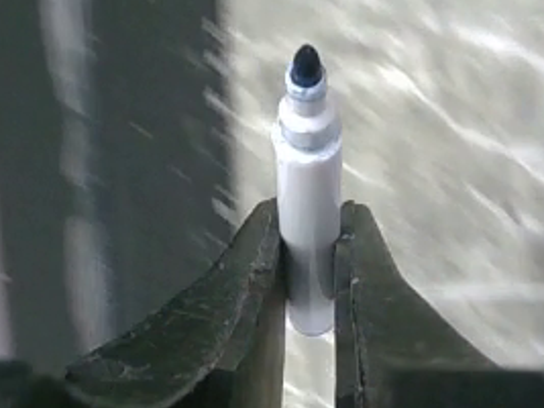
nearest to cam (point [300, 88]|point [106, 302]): Point [300, 88]
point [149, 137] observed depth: 29.8 cm
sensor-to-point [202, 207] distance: 29.3 cm
